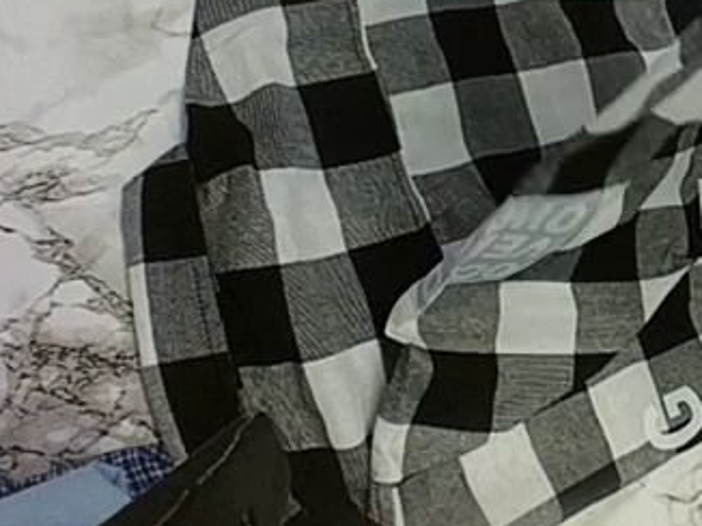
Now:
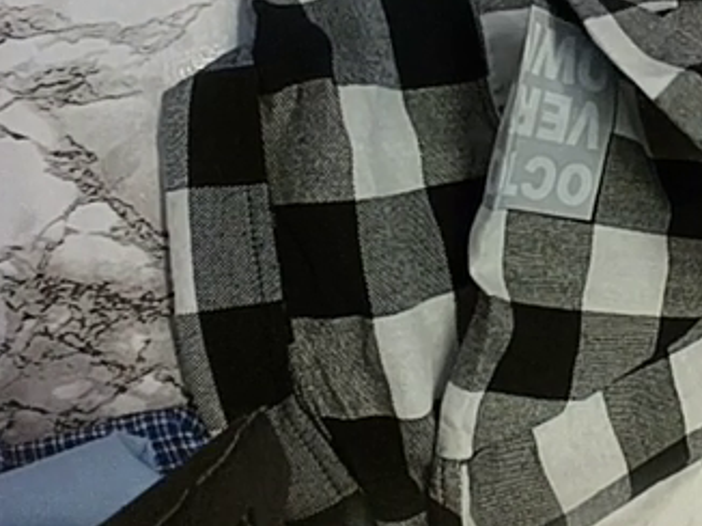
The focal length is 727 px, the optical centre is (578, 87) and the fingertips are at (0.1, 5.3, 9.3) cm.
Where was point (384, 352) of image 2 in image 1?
[316, 392]
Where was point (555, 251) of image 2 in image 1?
[466, 305]
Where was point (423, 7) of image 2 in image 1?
[336, 96]
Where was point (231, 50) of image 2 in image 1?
[173, 147]
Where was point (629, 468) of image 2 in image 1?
[557, 491]
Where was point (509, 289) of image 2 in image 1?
[424, 340]
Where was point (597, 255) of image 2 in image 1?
[506, 305]
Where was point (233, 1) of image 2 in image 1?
[176, 105]
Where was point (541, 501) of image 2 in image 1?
[472, 520]
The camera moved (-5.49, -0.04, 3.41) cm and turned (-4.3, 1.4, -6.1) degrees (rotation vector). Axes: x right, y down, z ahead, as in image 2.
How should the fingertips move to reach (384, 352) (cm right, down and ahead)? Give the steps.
In image 1: (316, 392)
Lens distortion: too large to triangulate
Depth by eye ~ 22.5 cm
Right of the camera ~ -6.4 cm
Down from the camera ~ 8.8 cm
Offset = (right, down, depth) - fingertips = (-6.4, 8.8, 22.5) - (0.1, 5.3, 9.3) = (-6.5, 3.5, 13.2) cm
Between the fingers? no
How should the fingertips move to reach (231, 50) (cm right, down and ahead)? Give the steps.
In image 1: (173, 147)
Lens distortion: too large to triangulate
Depth by eye ~ 22.2 cm
Right of the camera ~ -11.5 cm
Down from the camera ~ -1.2 cm
Offset = (right, down, depth) - fingertips = (-11.5, -1.2, 22.2) - (0.1, 5.3, 9.3) = (-11.6, -6.5, 12.9) cm
Between the fingers? no
